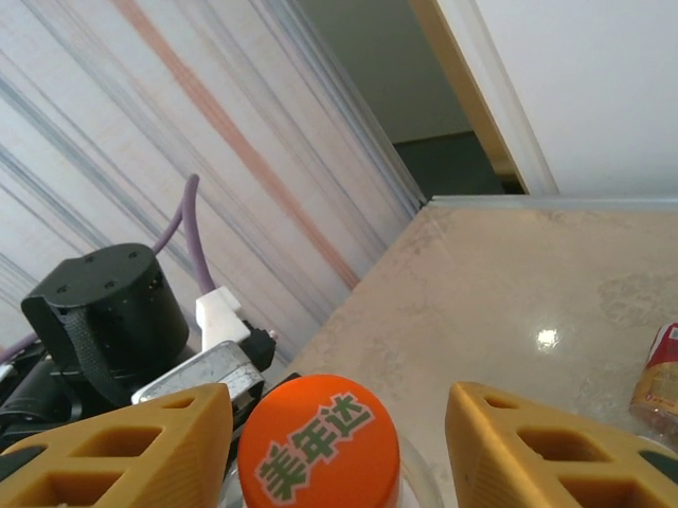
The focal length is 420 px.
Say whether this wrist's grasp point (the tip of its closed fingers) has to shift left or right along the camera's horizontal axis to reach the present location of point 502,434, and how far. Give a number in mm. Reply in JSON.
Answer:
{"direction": "right", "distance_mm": 27}

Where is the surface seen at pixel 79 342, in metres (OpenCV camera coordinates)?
(-0.131, 0.047, 0.212)

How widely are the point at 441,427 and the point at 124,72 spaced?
0.719 m

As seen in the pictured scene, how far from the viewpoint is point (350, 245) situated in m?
0.944

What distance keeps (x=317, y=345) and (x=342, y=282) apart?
18.1 cm

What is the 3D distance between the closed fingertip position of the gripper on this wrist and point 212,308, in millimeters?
108

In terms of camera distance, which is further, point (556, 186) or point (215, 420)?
point (556, 186)

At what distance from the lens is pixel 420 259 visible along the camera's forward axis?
0.820m

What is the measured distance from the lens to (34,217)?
632mm

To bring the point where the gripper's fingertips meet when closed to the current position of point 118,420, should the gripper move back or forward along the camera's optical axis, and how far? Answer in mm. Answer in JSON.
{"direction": "back", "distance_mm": 21}

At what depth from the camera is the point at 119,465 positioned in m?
0.060

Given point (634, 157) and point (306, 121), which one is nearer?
point (634, 157)

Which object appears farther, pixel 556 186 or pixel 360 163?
pixel 360 163

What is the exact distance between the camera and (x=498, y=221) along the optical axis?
76.0cm

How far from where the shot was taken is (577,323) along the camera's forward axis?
519mm

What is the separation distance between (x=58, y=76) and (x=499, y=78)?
2.322 ft

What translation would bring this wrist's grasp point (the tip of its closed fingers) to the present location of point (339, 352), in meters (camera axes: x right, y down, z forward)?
(0.005, 0.150, 0.662)

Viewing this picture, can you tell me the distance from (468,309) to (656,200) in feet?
0.989

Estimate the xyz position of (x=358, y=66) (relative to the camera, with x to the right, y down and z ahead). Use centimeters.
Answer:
(16.8, -140.1, 313.9)

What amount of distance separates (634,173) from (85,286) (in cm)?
77.9

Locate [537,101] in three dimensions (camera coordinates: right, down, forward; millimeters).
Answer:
(337, -252, 695)

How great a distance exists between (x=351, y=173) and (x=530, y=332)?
51.9cm

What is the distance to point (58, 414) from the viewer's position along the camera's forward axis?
250 millimetres

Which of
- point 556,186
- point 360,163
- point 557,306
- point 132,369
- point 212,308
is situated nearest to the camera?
point 212,308

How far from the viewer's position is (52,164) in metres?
0.638

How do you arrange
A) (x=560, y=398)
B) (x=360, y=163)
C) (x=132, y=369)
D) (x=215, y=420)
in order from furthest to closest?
(x=360, y=163)
(x=560, y=398)
(x=132, y=369)
(x=215, y=420)

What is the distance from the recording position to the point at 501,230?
2.421 feet
